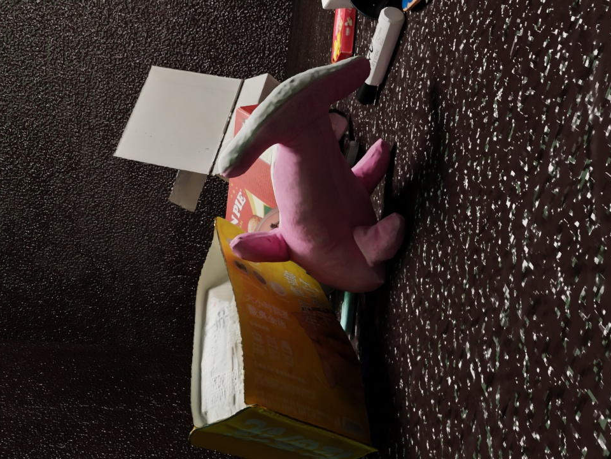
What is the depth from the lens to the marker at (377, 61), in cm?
63.2
